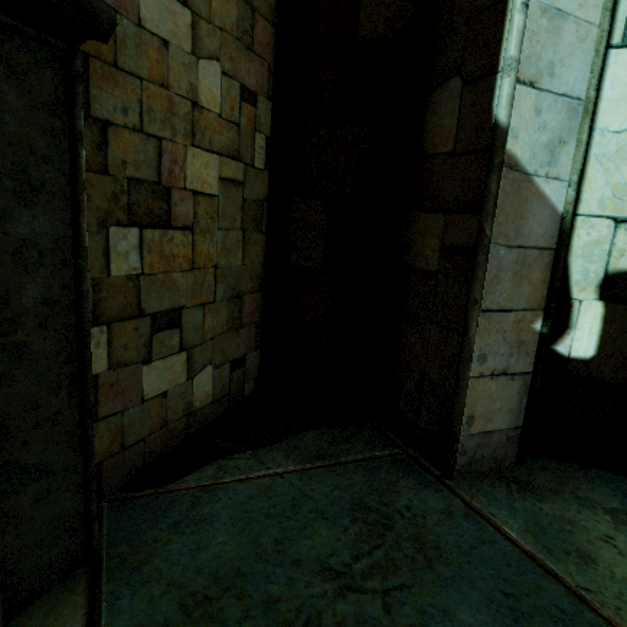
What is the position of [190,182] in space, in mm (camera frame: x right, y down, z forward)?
(-882, -944, 3478)

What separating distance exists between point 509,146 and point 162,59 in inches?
92.4

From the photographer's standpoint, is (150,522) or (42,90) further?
(150,522)

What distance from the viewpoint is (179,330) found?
358cm

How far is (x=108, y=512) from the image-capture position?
9.64 ft

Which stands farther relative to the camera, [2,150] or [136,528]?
[136,528]

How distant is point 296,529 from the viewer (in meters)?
2.86

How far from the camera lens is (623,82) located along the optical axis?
344 centimetres

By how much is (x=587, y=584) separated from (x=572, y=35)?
3.54m

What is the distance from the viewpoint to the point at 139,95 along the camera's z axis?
293cm

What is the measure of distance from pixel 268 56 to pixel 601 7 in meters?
2.62

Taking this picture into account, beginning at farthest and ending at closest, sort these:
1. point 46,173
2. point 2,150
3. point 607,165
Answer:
point 607,165
point 46,173
point 2,150

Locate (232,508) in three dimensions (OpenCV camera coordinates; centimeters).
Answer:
(-53, 130, 305)

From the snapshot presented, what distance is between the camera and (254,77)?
4.07 meters

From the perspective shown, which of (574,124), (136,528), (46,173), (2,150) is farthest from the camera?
(574,124)

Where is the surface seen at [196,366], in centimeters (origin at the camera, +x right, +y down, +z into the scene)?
(-95, 45, 385)

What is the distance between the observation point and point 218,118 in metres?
3.68

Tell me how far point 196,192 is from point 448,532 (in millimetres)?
2988

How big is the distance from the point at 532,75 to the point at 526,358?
6.75 ft

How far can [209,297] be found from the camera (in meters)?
3.89

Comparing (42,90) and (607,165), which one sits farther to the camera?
(607,165)

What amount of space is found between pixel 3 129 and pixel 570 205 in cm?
351

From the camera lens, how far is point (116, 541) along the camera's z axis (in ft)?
8.80
